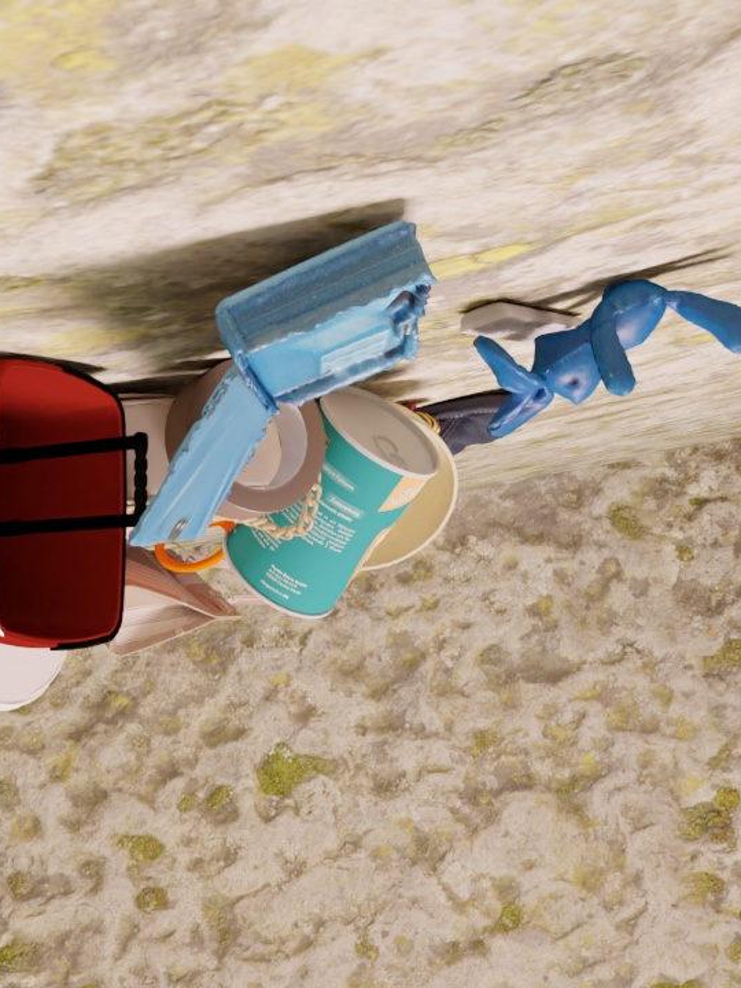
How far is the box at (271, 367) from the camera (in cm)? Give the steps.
Edges: (129, 539), (435, 280)
Real size across the line of sight ≈ 19.2 cm
Size in pixels = √((435 − 129)² + (539 − 280)²) = 401 px
Focal length ≈ 1260 px
Distance from the camera = focal length × real size / size in pixels = 1260 × 19.2 / 401 = 60.3 cm
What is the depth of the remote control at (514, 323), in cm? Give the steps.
Edges: (471, 309), (574, 327)
Real size across the line of sight ≈ 6.5 cm
Size in pixels = √((574 − 471)² + (327 − 309)²) = 105 px
Distance from the camera = focal length × real size / size in pixels = 1260 × 6.5 / 105 = 78.0 cm
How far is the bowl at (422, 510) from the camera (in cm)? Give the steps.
Edges: (402, 405), (372, 571)
Real size across the line of sight ≈ 13.6 cm
Size in pixels = √((402 − 372)² + (571 − 405)²) = 169 px
Distance from the camera = focal length × real size / size in pixels = 1260 × 13.6 / 169 = 101.4 cm
